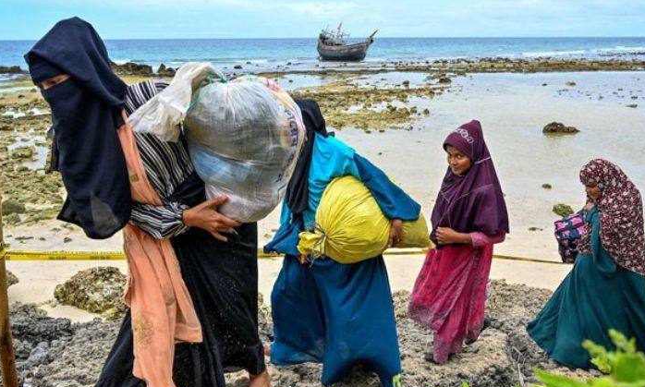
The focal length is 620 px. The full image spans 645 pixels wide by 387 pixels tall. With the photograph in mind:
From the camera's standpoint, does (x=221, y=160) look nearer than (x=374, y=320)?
Yes

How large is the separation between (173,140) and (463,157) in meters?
1.81

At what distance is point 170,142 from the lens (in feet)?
7.14

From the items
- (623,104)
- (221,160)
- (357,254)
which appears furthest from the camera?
(623,104)

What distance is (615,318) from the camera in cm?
353

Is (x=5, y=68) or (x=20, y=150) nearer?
(x=20, y=150)

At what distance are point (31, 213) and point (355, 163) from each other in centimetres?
619

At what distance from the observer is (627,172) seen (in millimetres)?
10569

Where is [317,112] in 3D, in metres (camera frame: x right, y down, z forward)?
(-0.02, -0.39, 2.98)

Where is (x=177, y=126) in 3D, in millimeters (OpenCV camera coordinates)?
(-484, -223, 2075)

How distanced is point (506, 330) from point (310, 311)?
1564 mm

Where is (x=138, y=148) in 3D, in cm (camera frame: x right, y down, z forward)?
(-62, -15, 210)

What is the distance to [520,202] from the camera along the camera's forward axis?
28.0 ft

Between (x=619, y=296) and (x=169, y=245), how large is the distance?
2625 millimetres

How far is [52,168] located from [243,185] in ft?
2.16

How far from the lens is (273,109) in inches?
84.3

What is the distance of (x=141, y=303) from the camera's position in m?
2.25

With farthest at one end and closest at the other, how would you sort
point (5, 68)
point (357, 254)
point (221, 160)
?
point (5, 68) > point (357, 254) > point (221, 160)

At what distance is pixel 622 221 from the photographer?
3.39m

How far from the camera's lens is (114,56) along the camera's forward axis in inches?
2332

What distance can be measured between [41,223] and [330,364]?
18.7 feet

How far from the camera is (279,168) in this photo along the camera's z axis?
224 cm

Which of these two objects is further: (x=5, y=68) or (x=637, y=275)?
(x=5, y=68)
